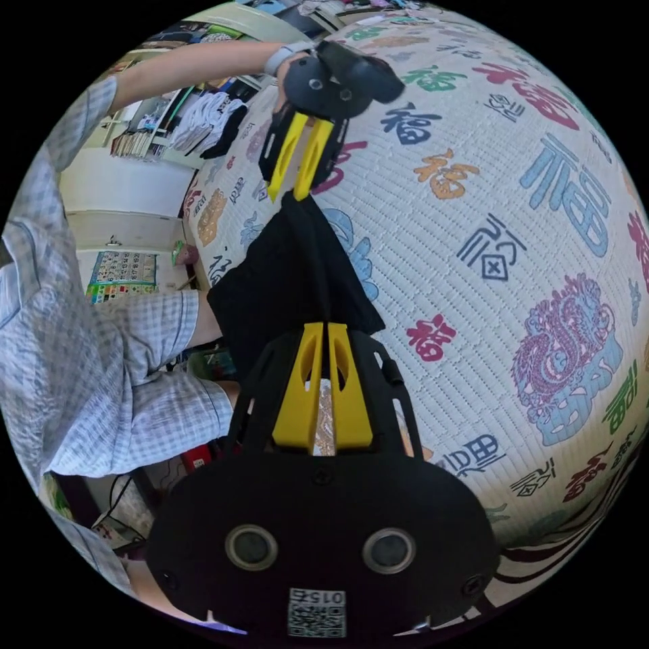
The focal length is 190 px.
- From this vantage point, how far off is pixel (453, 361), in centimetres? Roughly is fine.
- Its depth is about 16 cm.
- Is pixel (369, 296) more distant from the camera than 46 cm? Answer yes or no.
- no
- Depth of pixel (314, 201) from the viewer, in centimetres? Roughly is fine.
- Estimated at 22 cm.
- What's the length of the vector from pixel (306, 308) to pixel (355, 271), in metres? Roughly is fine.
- 0.08 m or so.
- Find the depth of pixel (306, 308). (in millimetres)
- I'd estimate 236 mm.
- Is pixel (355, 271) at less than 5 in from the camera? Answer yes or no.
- no
